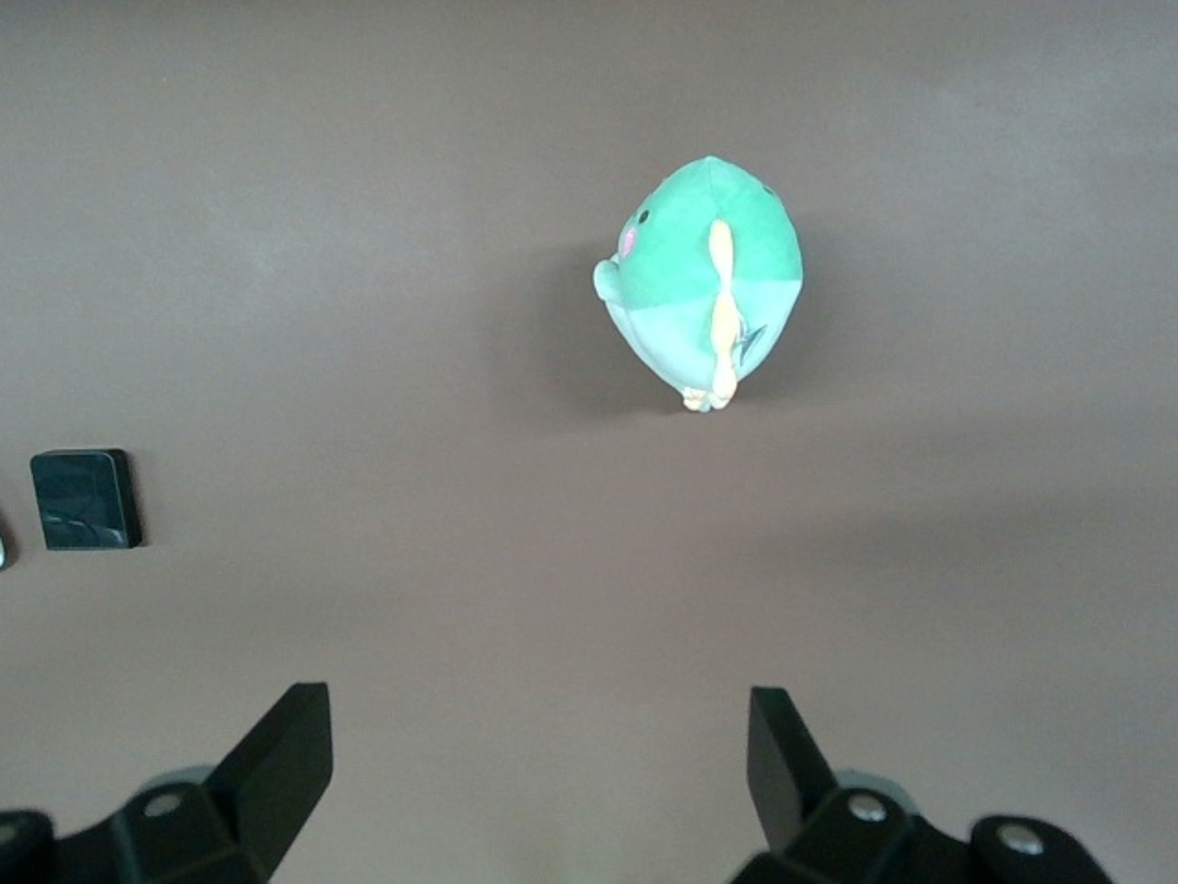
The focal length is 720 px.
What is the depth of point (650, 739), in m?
0.622
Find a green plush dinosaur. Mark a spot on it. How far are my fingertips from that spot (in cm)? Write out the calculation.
Where the fingertips would meet: at (546, 704), depth ≈ 16.4 cm
Green plush dinosaur: at (709, 279), depth ≈ 36.8 cm
Ahead = object depth - fingertip depth = 36.8 - 16.4 = 20.4 cm
Right of the fingertips ≈ 7.1 cm
Down from the fingertips ≈ -14.5 cm
Straight-line distance = √(ahead² + right² + down²) = √(20.4² + 7.1² + (-14.5)²) = 26.0 cm
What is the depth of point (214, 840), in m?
0.105
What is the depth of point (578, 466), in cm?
57.7
